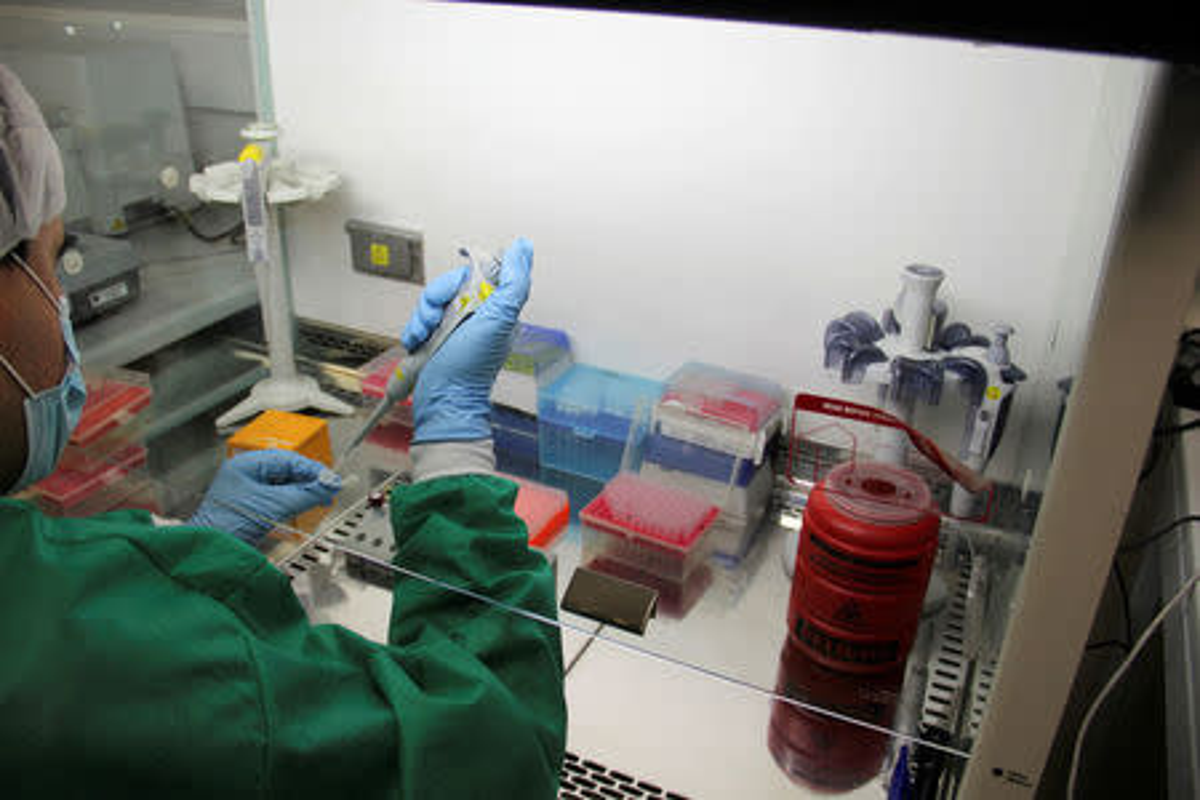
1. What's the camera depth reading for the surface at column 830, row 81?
~120.1 centimeters
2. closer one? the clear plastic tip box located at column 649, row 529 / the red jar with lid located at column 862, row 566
the red jar with lid
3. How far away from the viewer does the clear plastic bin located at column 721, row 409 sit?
~123.0 centimeters
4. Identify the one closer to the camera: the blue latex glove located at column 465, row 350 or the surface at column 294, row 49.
the blue latex glove located at column 465, row 350
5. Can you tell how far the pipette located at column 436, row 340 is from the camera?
~118.1 centimeters
